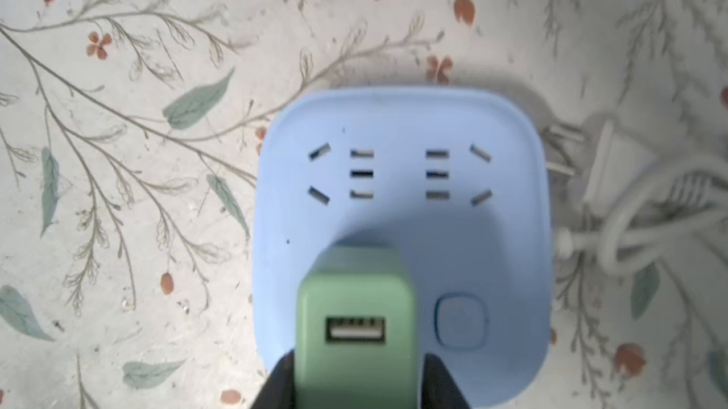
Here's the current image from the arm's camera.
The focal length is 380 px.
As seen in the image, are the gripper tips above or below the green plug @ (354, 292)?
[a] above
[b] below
b
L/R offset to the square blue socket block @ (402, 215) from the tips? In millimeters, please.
Right 15 mm
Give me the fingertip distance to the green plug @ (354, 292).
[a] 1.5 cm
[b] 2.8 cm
b
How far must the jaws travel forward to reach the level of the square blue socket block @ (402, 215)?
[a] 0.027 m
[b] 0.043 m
b
